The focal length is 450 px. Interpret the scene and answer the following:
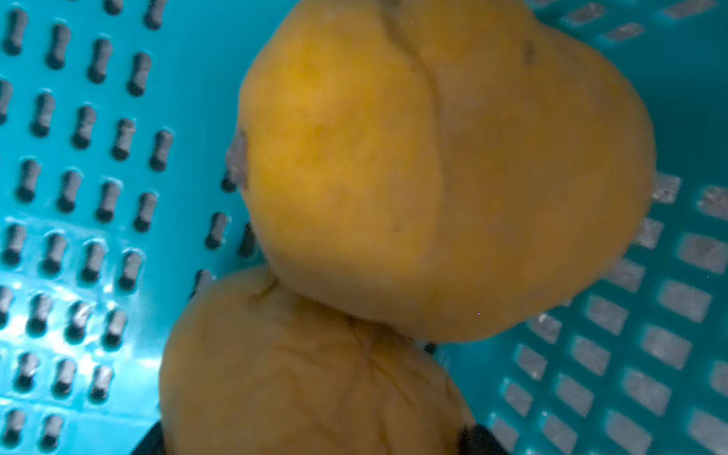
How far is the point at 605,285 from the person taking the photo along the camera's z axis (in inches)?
4.82

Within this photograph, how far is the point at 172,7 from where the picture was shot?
9.6 cm

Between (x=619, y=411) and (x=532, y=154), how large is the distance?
0.237ft

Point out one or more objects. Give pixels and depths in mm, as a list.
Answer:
- wrinkled potato (315, 396): 75 mm
- smoother potato (441, 154): 71 mm

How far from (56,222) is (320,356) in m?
0.073

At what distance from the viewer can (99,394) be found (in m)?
0.119

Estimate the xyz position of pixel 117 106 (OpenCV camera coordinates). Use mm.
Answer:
(-57, -26, 99)

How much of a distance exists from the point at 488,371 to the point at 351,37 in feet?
0.376

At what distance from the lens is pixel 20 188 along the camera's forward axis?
0.326 ft

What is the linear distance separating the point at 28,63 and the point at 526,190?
0.345ft

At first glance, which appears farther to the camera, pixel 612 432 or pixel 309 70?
pixel 612 432

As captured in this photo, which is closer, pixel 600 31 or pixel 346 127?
pixel 346 127

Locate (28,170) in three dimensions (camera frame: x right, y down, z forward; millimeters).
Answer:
(-79, -13, 99)

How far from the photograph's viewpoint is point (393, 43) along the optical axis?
6.9 cm

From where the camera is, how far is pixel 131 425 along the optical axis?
0.397 ft

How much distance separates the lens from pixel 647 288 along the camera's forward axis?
11.4cm

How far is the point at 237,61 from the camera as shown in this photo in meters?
0.103
